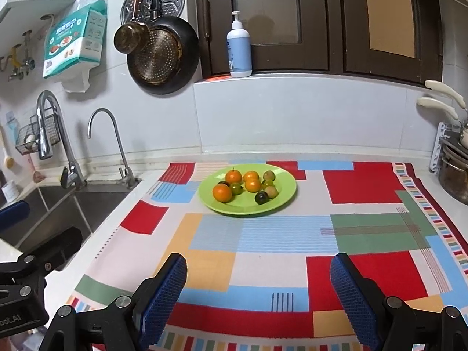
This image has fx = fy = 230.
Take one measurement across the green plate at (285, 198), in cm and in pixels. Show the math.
Real span ≈ 21.7 cm
Edges: (198, 191), (297, 188)
Span in the image = √((297 - 198)² + (191 - 188)²) = 99 px
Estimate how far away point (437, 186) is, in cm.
48.9
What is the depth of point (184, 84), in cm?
52.7
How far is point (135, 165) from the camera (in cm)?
66.6
